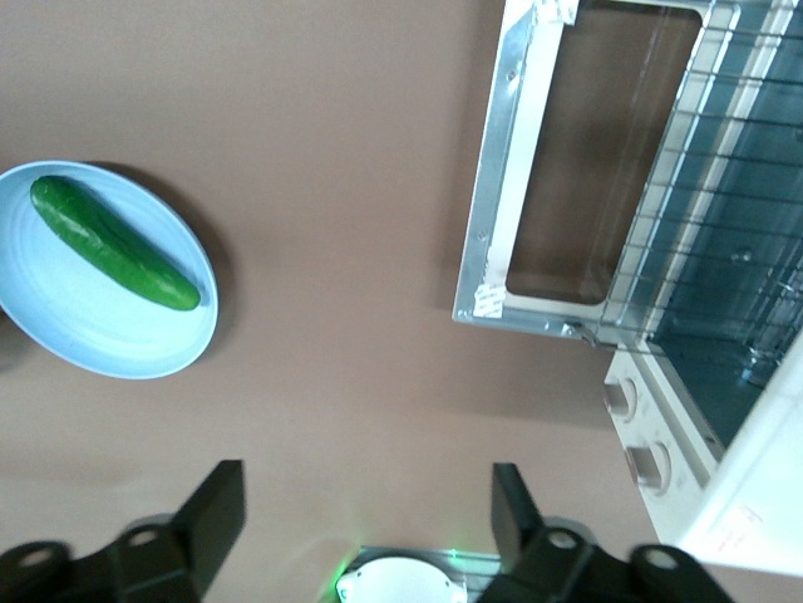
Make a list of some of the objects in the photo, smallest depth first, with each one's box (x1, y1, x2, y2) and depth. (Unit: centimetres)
- white toaster oven: [454, 0, 803, 575]; 40.8 cm
- green cucumber: [30, 176, 201, 310]; 40.9 cm
- light blue plate: [0, 161, 218, 379]; 48.5 cm

